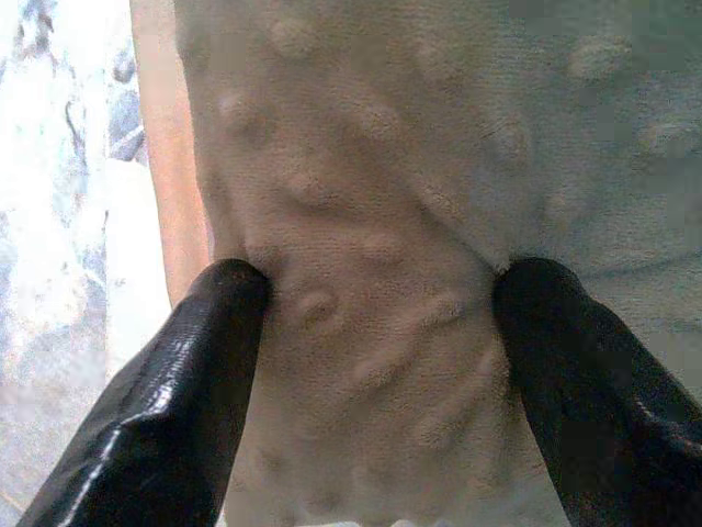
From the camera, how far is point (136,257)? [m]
0.558 m
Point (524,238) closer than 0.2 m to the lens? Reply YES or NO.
YES
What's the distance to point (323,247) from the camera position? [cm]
9.2 cm
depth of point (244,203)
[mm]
92 mm
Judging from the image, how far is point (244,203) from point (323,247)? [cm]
1.9 cm
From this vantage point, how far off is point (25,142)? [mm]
642 mm
